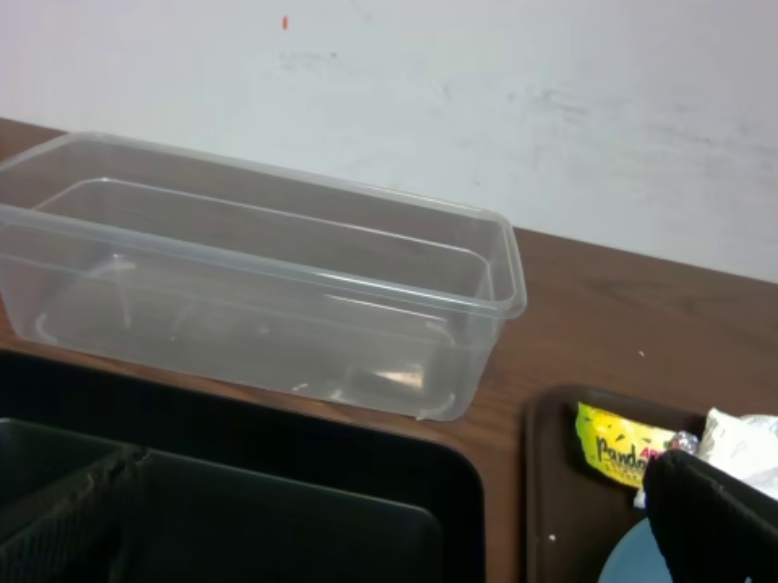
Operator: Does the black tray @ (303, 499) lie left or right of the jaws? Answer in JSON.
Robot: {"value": "left"}
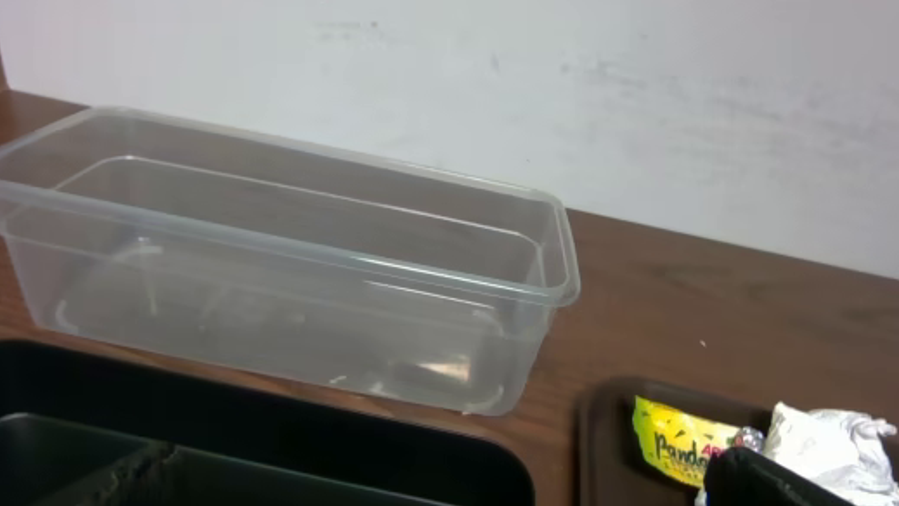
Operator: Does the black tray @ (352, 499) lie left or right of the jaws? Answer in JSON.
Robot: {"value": "left"}
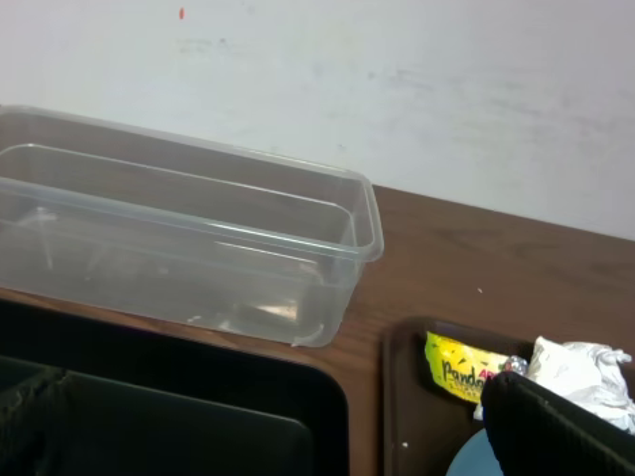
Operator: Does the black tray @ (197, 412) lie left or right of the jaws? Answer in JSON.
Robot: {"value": "left"}
